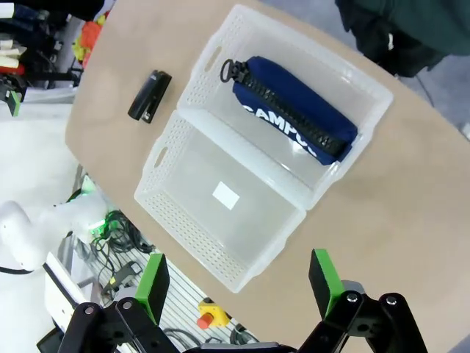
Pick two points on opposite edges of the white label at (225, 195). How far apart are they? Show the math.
True size ≈ 5.0 cm
Edge pixels: (215, 187), (235, 203)
Size in the image = √((235 − 215)² + (203 − 187)²) = 26 px
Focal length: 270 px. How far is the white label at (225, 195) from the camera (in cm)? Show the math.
Distance from the camera = focal length × true size ÷ size in the image = 270 × 5.0 ÷ 26 = 51.9 cm
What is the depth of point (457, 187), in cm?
33.7
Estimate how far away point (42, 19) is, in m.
1.070
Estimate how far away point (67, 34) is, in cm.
204.7
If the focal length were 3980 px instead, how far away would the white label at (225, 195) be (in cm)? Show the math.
Distance from the camera = focal length × true size ÷ size in the image = 3980 × 5.0 ÷ 26 = 765.4 cm
